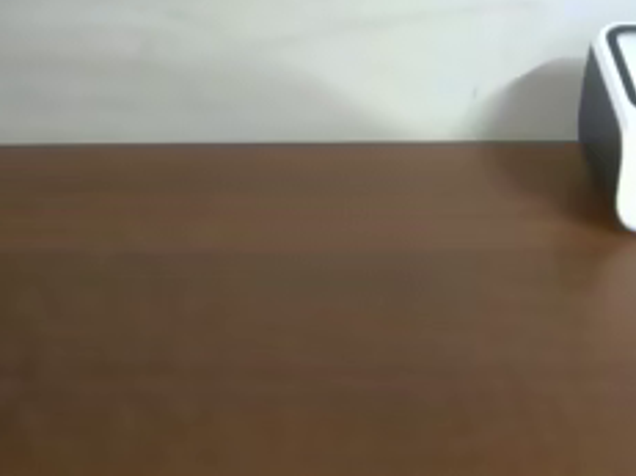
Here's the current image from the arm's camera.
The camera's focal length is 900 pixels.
1. depth of pixel [331, 177]
Give it in m.
~0.583 m
2. Depth reading at pixel [590, 298]? Give it in m.
~0.464 m
3. Does pixel [240, 240] or pixel [106, 108] sit farther from the camera?
Pixel [106, 108]
4. Between pixel [590, 298] and pixel [295, 392], what's the distance? Give it in m.
~0.170 m
5. I want the one farther from the camera, pixel [295, 392] or pixel [249, 70].
Pixel [249, 70]
6. How far does pixel [587, 350] lie from the point of view of this shot? Give it in m.
~0.423 m
7. From pixel [587, 350], how far is pixel [331, 177]? Give it in m.
~0.218 m
8. What distance separates pixel [240, 240] from pixel [106, 108]? Give it in m.
~0.178 m
